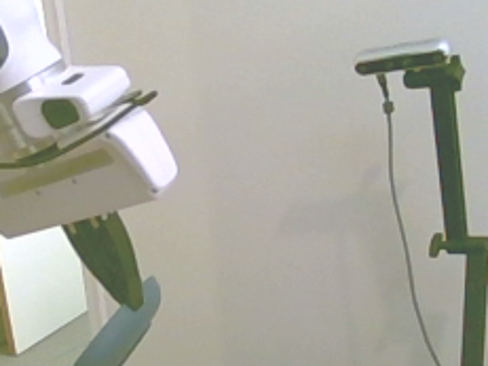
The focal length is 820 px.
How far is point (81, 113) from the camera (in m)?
0.634
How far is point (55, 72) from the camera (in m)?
0.673
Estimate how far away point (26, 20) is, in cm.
65.8
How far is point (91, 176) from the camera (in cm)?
68.4
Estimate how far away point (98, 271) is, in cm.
75.7
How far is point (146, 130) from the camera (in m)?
0.664
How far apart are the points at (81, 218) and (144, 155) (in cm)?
10.2
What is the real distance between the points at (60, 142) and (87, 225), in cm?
9.0
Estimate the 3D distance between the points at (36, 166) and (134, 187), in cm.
10.0
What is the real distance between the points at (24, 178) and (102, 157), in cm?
9.4
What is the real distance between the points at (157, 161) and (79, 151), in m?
0.067
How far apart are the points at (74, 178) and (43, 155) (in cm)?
3.3
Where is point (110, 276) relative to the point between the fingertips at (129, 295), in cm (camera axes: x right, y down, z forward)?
-1.7, -1.7, -1.4
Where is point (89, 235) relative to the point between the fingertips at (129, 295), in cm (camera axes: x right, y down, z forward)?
-3.6, -5.3, -3.3
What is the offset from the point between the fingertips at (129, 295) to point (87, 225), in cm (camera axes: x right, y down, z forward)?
-3.7, -6.1, -4.0
